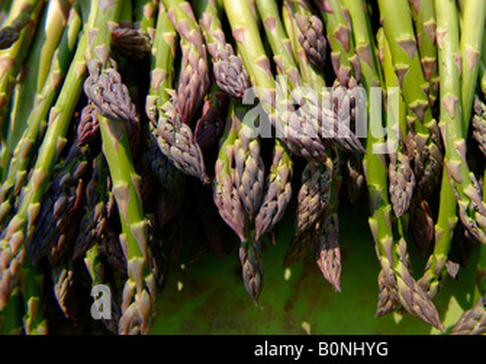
What's the actual width across the asparagus spear at pixel (385, 242), in inches? Answer: 0.4
If you stretched a string from the asparagus spear at pixel (385, 242) straight to the thick asparagus stalk at pixel (186, 32), how long would it be, in inches? Answer: 5.1
